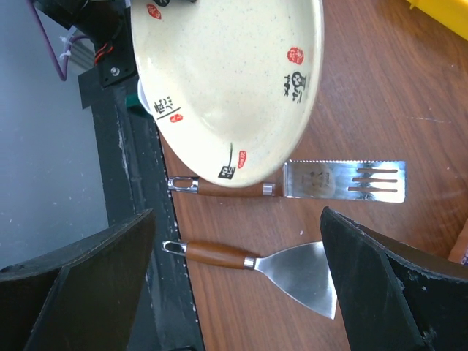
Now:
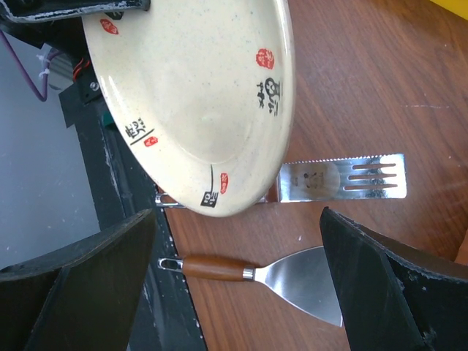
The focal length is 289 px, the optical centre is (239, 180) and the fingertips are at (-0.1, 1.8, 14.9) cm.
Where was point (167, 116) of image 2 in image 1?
[196, 97]
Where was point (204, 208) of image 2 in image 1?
[221, 180]
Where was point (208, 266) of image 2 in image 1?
[210, 252]
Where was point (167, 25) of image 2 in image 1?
[210, 17]
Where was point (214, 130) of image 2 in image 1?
[239, 112]
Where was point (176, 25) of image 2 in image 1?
[219, 18]
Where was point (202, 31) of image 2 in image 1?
[243, 26]
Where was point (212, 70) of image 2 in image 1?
[246, 60]
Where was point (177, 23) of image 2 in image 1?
[220, 16]
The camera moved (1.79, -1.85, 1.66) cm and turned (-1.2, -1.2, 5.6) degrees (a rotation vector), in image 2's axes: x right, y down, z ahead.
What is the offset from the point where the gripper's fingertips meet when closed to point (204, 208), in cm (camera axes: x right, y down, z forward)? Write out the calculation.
Same point in image 1: (221, 180)
Lens distortion: small
Without the rotation = (221, 180) rotated by (1.2, 1.2, -5.6) degrees = (227, 175)
Disparity in y = 175 - 208 = -33 px
Pixels from centre = 175 - 180 = -5 px
Depth = (focal length * move down - pixels from centre * move ahead) / disparity = (289 * (-1.85) - (-5) * 1.66) / (-33) = (-534.65 - (-8.3)) / (-33) = -526.35 / (-33) = 16.0 cm
Right of the camera = (x - centre x) * depth / focal length = (204 - 239) * 16.0 / 289 = -1.9 cm
Down from the camera = (y - centre y) * depth / focal length = (208 - 180) * 16.0 / 289 = 1.6 cm
From the fingertips = (right, down, depth) - fingertips = (-1.9, 1.6, 16.0) - (-0.1, 1.8, 14.9) = (-1.8, -0.2, 1.1) cm
Would closing now pinch that exact spot? maybe
